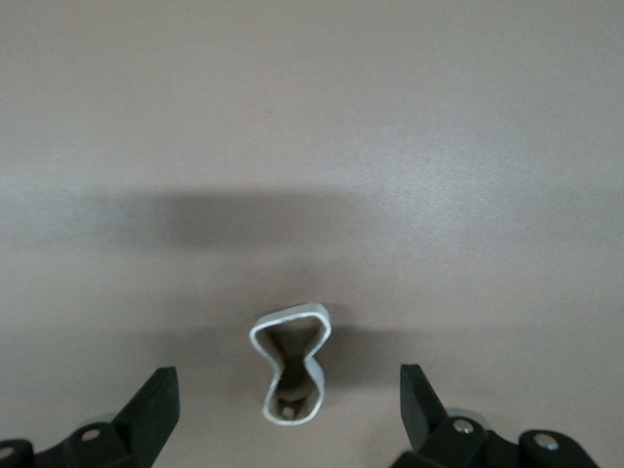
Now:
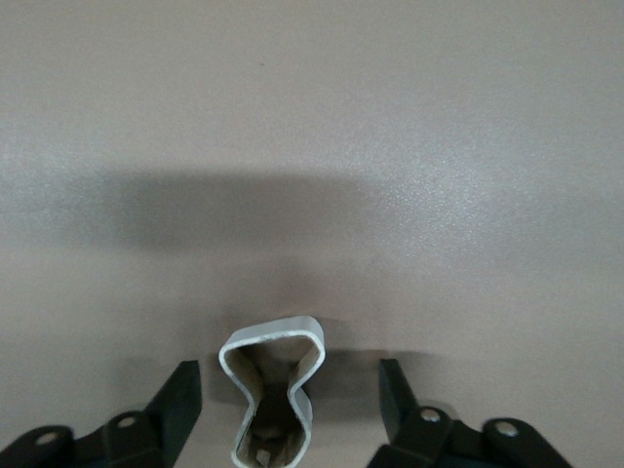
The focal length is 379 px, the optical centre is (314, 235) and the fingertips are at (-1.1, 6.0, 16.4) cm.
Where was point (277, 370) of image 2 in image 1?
[295, 343]
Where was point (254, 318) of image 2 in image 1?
[272, 306]
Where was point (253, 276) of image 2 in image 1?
[270, 273]
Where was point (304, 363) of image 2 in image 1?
[315, 336]
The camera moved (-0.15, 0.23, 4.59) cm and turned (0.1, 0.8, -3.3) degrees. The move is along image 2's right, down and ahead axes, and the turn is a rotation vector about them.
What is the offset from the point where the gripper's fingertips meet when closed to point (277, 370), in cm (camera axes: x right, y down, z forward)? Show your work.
Same point in image 1: (295, 343)
Lens distortion: small
With the camera's turn undone = (295, 343) rotated by (-0.1, -0.8, 3.3) degrees = (283, 342)
Shift in y = 342 - 370 = -28 px
Pixels from centre = 342 - 235 = 107 px
Depth = (focal length * move down - pixels from centre * move ahead) / shift = (379 * 0.23 - 107 * 4.59) / (-28) = (87.17 - 491.13) / (-28) = -403.96 / (-28) = 14.4 cm
Right of the camera = (x - centre x) * depth / focal length = (277 - 314) * 14.4 / 379 = -1.4 cm
Down from the camera = (y - centre y) * depth / focal length = (370 - 235) * 14.4 / 379 = 5.1 cm
Offset = (right, down, depth) - fingertips = (-1.4, 5.1, 14.4) - (-1.1, 6.0, 16.4) = (-0.3, -0.9, -2.0) cm
Between the fingers? maybe
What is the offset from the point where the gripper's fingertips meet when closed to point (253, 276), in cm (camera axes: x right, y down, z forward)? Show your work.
Same point in image 1: (270, 273)
Lens distortion: small
With the camera's turn undone = (270, 273) rotated by (-0.1, -0.8, 3.3) degrees = (262, 271)
Shift in x = 262 - 253 = 9 px, too small to triangulate
Estimated depth: about 15.0 cm
Right of the camera = (x - centre x) * depth / focal length = (253 - 314) * 15.0 / 379 = -2.4 cm
Down from the camera = (y - centre y) * depth / focal length = (276 - 235) * 15.0 / 379 = 1.6 cm
Offset = (right, down, depth) - fingertips = (-2.4, 1.6, 15.0) - (-1.1, 6.0, 16.4) = (-1.3, -4.4, -1.4) cm
Between the fingers? no
